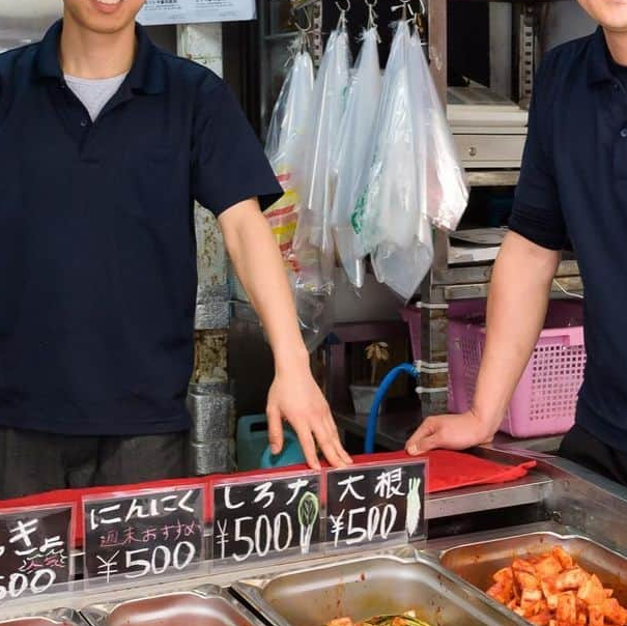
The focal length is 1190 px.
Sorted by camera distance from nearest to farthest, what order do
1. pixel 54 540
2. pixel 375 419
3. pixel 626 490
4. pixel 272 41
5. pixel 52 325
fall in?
pixel 54 540
pixel 626 490
pixel 52 325
pixel 375 419
pixel 272 41

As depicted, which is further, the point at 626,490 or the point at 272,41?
the point at 272,41

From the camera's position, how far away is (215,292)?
13.5 ft

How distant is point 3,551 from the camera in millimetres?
1693

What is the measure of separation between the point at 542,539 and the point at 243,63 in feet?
9.42

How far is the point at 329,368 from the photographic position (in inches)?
170

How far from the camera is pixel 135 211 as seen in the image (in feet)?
8.54

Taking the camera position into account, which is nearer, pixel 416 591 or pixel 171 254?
pixel 416 591

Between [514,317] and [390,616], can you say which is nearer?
[390,616]

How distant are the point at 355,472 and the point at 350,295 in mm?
2711

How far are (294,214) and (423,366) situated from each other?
0.63 metres

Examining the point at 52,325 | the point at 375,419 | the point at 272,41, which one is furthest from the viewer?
the point at 272,41

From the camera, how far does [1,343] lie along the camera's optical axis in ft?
8.70

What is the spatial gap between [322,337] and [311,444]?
183cm

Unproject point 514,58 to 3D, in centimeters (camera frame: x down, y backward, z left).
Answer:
(-100, -462, -79)

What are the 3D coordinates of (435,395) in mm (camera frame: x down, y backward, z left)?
(254, -3653, -377)

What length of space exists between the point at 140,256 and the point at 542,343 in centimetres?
164

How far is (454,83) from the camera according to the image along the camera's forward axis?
14.5 feet

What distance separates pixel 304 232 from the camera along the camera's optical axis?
3.79 meters

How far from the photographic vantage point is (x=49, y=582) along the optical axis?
5.74 ft

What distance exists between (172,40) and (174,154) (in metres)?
1.84

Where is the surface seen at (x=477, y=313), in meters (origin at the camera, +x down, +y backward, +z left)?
(0.00, -4.03, -0.56)

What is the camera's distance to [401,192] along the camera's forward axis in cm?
345
